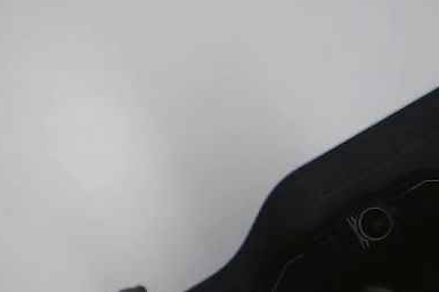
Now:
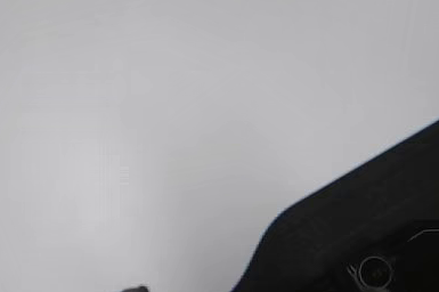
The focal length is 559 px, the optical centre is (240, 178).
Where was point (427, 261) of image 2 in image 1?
[427, 212]
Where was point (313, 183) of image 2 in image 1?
[316, 147]
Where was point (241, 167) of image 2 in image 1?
[240, 130]
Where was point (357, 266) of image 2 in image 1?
[357, 217]
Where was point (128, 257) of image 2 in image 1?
[121, 225]
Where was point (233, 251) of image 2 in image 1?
[231, 219]
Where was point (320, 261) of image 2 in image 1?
[320, 211]
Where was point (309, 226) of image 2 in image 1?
[310, 175]
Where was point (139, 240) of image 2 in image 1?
[133, 207]
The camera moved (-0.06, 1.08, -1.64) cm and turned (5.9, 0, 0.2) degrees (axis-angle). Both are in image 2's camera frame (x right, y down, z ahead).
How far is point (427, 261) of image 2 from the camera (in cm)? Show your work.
Same point in image 1: (427, 212)
Lens distortion: small
Corrected for the turn = (427, 212) rotated by (-5.9, 0, -0.2) degrees = (429, 270)
Shift in y = 270 − 261 = 9 px, too small to triangulate
Depth by eye ≈ 95.6 cm
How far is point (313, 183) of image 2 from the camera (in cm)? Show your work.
Same point in image 1: (316, 147)
Lens distortion: small
Corrected for the turn = (316, 147) rotated by (-5.9, 0, -0.2) degrees = (316, 204)
Shift in y = 204 − 183 = 21 px
Pixels from centre = 204 − 178 = 26 px
Depth = (focal length × move down − pixels from centre × move ahead) ÷ shift = (559 × 1.08 − 26 × (-1.64)) ÷ 21 = (603.72 − (-42.64)) ÷ 21 = 646.36 ÷ 21 = 30.8 cm
